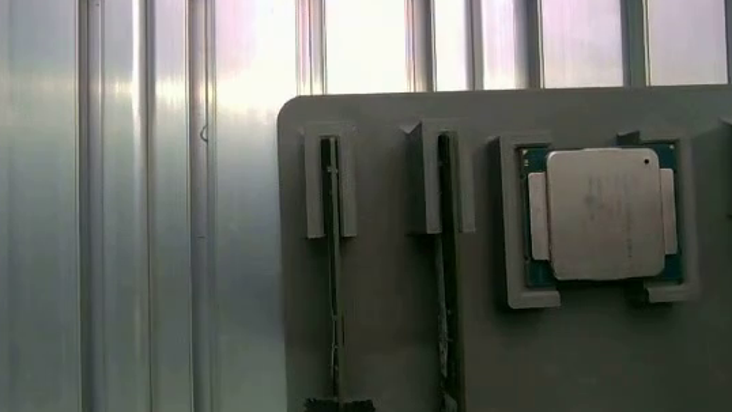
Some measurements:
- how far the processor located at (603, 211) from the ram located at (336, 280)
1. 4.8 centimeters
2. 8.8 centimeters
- 2
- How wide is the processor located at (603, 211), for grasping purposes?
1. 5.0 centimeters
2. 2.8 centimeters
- 1
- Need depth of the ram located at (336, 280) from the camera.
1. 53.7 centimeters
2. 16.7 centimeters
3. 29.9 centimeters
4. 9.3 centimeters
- 2
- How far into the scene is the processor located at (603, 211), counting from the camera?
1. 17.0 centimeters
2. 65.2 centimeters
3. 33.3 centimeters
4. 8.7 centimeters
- 1
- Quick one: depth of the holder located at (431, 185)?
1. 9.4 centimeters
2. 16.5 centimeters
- 2
